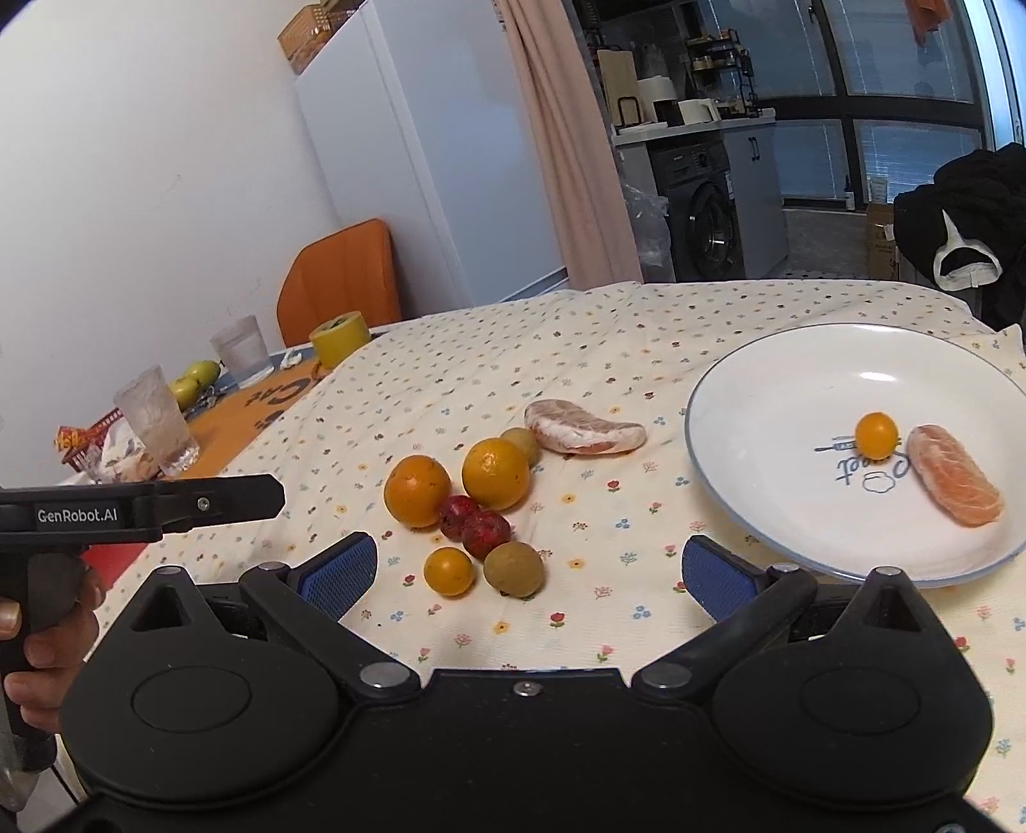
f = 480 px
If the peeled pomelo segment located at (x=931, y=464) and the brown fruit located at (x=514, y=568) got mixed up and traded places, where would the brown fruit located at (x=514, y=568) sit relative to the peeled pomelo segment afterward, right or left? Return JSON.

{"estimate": "right"}

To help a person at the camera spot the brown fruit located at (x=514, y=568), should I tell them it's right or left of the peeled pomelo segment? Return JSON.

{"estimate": "left"}

